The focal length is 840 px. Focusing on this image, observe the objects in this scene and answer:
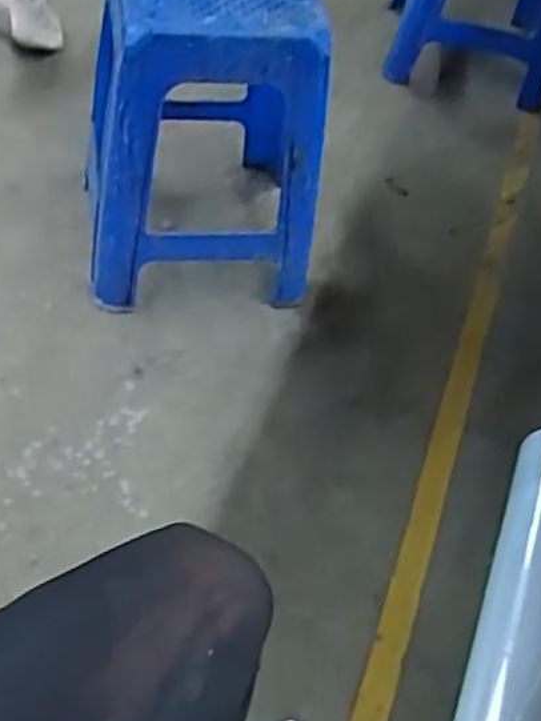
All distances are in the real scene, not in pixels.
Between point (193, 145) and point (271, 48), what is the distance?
395 mm

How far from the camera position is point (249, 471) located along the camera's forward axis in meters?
1.113

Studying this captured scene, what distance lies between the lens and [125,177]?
1.096 meters

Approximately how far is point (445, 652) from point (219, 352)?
501 mm

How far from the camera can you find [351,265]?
132.5 cm

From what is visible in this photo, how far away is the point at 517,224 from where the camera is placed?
1375mm

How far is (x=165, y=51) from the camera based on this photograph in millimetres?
975

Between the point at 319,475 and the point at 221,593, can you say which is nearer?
the point at 221,593

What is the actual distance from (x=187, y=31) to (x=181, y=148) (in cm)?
40.1

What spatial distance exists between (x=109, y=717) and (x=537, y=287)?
0.992 meters

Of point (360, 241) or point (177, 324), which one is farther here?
point (360, 241)

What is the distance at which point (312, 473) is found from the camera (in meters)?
1.122

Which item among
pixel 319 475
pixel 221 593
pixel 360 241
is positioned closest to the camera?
pixel 221 593

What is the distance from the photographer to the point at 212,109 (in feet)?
4.306

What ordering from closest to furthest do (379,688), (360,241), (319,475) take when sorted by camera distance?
(379,688)
(319,475)
(360,241)

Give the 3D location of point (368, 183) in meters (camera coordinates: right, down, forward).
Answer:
(0.158, -0.287, 1.409)

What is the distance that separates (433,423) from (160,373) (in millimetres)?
391

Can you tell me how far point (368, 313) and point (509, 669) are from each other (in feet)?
1.979

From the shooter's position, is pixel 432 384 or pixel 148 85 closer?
pixel 148 85

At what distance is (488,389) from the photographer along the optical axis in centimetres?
121.5

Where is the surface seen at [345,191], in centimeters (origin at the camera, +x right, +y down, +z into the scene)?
(12.0, -27.2, 139.5)

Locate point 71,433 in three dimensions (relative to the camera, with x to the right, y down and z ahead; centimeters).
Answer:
(-27.0, 10.0, 112.1)

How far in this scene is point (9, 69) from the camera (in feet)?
5.023
